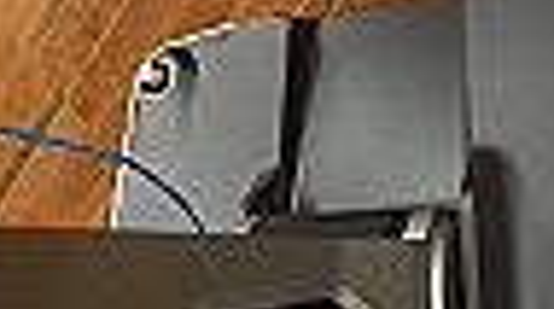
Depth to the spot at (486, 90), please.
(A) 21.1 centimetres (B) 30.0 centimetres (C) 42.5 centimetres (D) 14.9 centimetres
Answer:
(C)
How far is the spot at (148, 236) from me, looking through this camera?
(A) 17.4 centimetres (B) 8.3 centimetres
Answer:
(A)
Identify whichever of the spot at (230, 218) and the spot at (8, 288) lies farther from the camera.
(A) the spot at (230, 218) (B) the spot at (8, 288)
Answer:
(A)
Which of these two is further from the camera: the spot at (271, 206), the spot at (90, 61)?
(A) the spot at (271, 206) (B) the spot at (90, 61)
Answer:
(B)
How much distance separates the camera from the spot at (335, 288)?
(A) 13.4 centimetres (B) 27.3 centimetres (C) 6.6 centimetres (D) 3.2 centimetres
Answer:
(B)
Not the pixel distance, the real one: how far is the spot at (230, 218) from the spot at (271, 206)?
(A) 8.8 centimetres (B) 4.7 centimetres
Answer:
(B)
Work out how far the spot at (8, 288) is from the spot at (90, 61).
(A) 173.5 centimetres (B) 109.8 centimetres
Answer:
(B)
